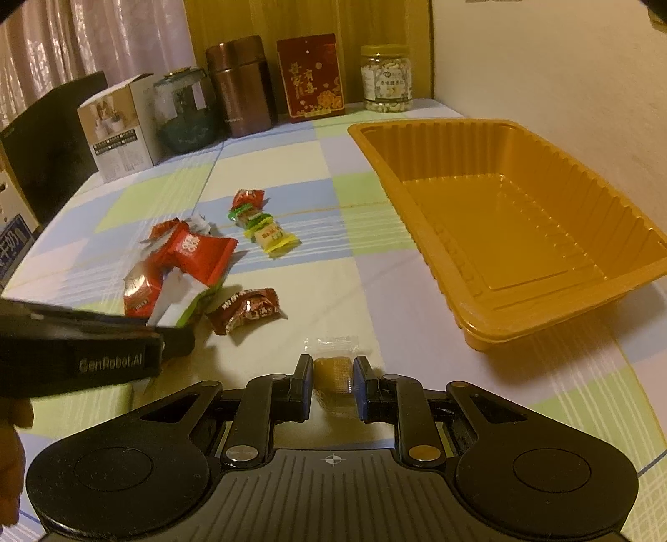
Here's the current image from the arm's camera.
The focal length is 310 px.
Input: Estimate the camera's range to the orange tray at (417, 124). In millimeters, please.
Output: 287 mm
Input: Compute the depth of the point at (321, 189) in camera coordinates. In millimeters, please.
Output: 330 mm
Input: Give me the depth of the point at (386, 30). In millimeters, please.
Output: 475 mm
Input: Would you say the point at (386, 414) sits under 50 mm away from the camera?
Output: no
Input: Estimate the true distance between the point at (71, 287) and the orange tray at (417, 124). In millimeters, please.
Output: 431 mm
